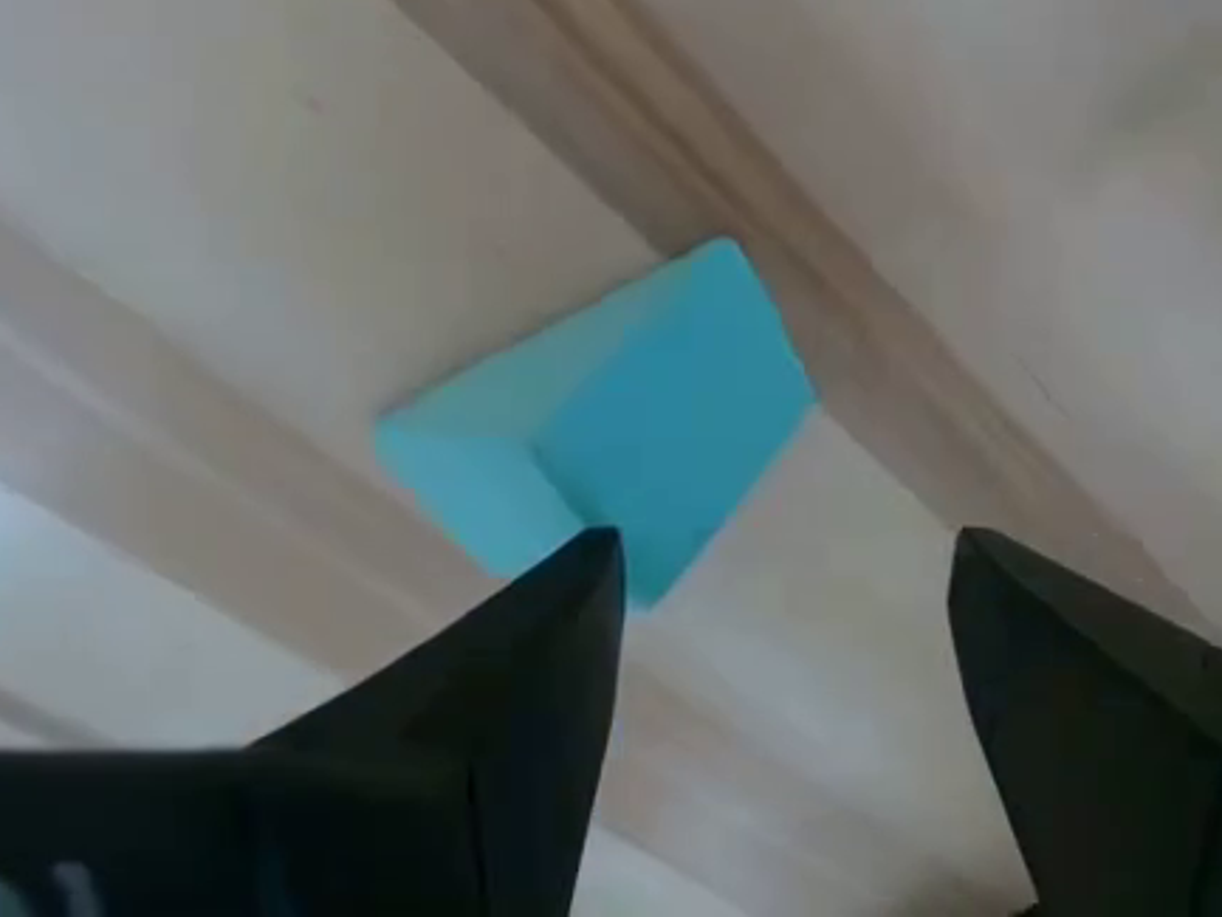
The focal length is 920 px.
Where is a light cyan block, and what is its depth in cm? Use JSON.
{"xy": [608, 424], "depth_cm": 10.6}
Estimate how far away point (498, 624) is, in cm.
7.7
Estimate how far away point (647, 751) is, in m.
0.15
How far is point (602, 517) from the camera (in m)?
0.11
